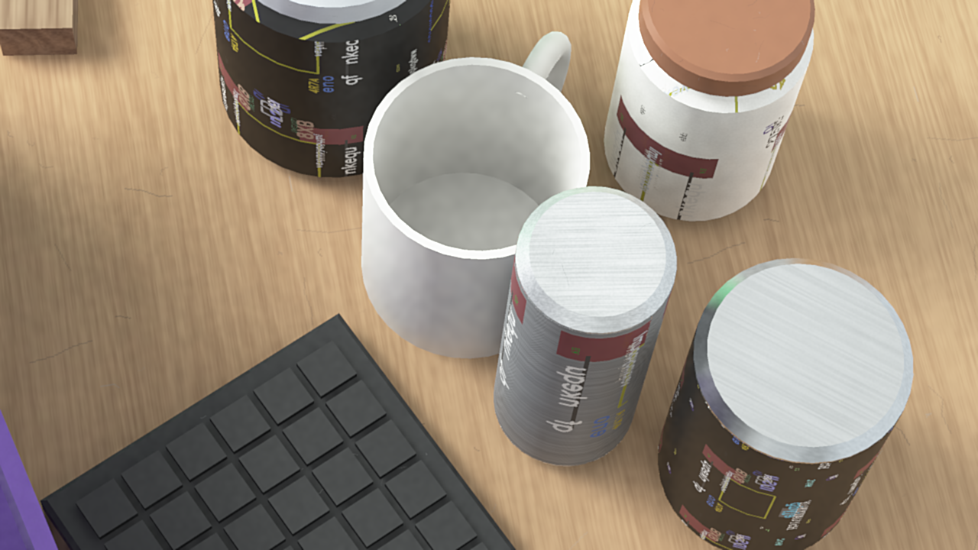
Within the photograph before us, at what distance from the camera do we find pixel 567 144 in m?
0.899

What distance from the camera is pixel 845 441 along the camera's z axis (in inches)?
32.13

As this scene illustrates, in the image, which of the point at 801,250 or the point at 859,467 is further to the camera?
the point at 801,250

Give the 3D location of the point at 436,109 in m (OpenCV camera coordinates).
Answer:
(-0.019, -0.061, 0.915)

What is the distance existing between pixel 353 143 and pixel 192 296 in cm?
8.4

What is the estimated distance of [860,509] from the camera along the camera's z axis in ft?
3.030

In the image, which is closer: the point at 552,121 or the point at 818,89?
the point at 552,121

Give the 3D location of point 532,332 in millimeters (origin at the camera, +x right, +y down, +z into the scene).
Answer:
(14, 19, 827)

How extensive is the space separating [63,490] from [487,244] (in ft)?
0.612

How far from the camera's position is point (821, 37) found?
100.6 cm

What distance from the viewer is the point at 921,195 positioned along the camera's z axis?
979mm

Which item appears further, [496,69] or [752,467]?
[496,69]

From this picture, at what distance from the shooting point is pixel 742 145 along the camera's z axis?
2.979 feet

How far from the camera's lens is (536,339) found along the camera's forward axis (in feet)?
2.718

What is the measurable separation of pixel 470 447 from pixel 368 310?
2.63 inches

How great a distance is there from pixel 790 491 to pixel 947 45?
0.249 metres

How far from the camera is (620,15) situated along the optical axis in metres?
1.005
